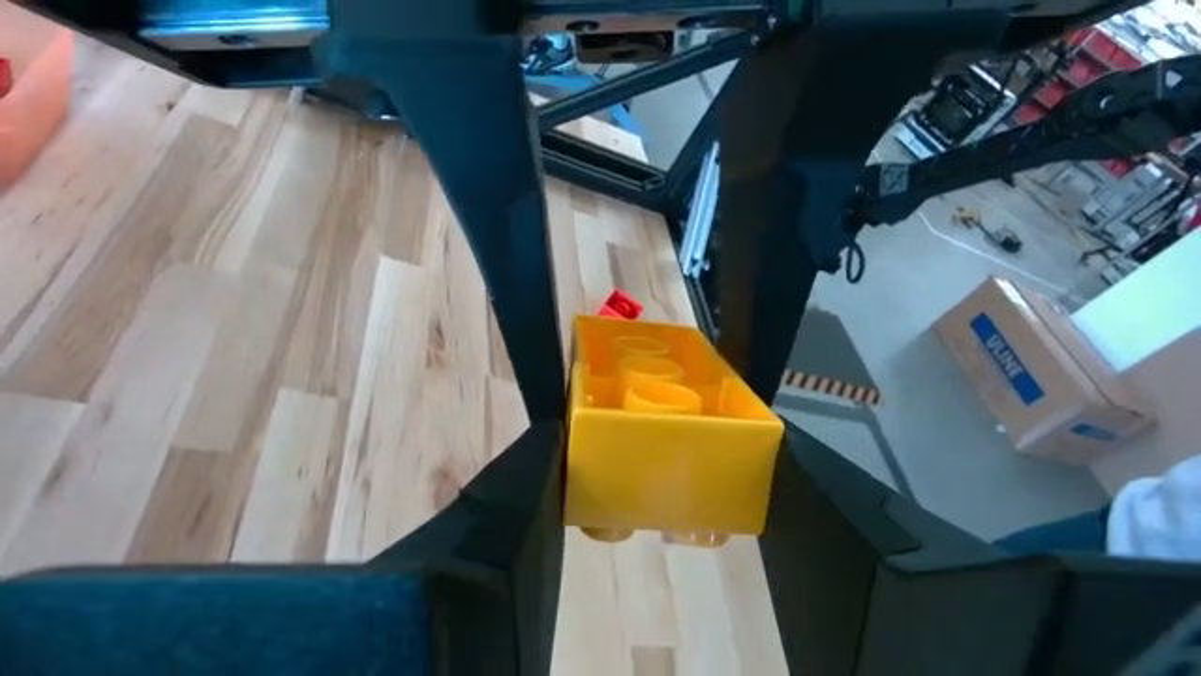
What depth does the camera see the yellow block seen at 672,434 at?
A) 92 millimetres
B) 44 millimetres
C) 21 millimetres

A)

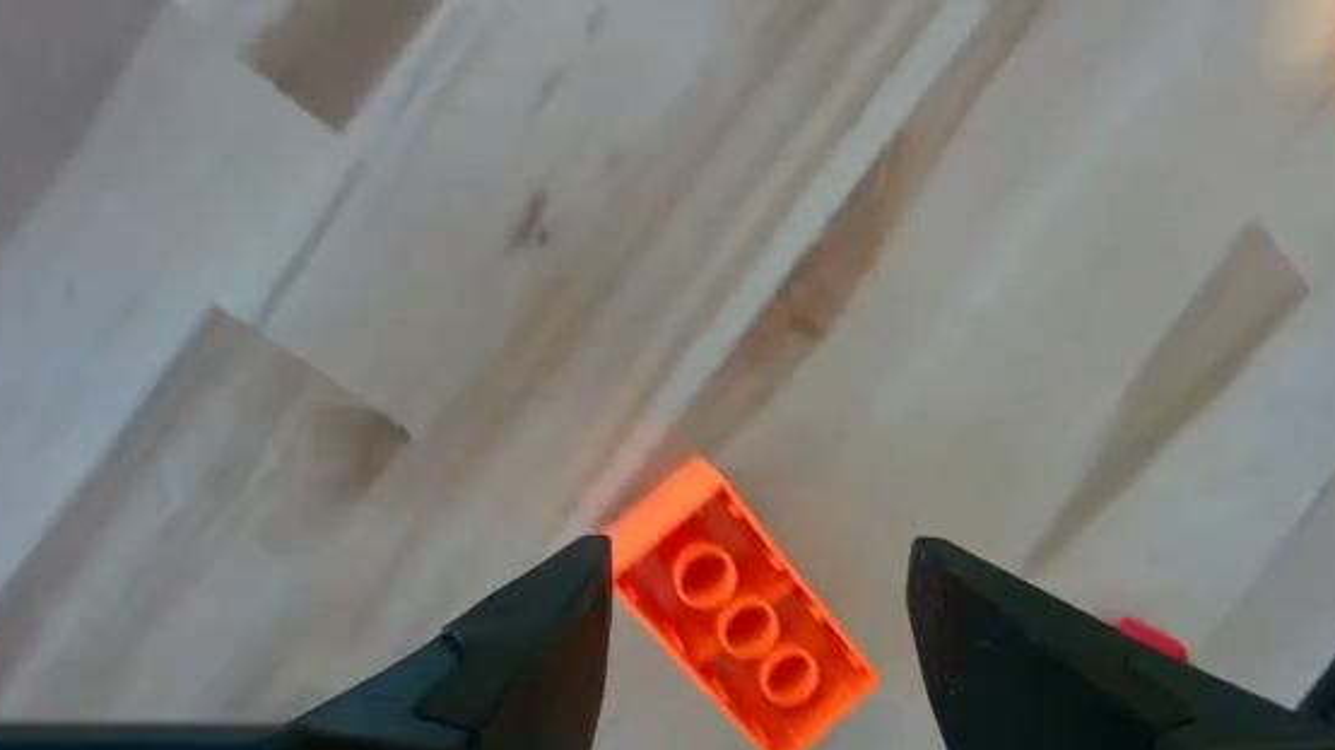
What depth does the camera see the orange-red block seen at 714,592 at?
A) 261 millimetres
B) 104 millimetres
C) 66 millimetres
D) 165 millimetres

D)

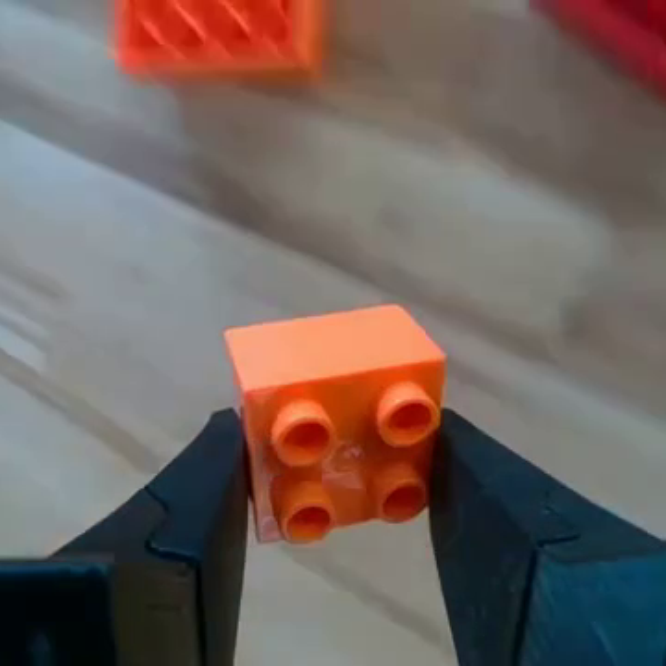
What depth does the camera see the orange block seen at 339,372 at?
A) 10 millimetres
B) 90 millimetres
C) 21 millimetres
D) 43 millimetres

B)

